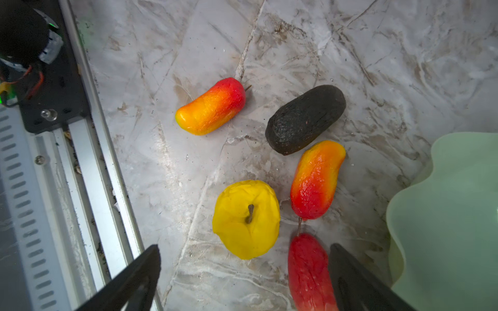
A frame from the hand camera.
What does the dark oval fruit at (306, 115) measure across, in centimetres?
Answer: 4.2 centimetres.
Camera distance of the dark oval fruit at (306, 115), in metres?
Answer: 0.170 metres.
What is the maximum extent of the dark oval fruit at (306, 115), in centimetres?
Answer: 9.0 centimetres.
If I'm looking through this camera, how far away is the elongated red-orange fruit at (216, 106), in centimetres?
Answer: 18.0 centimetres.
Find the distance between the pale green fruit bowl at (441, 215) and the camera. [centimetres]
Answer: 20.5 centimetres.
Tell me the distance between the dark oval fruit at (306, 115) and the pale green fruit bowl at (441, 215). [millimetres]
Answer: 203 millimetres.
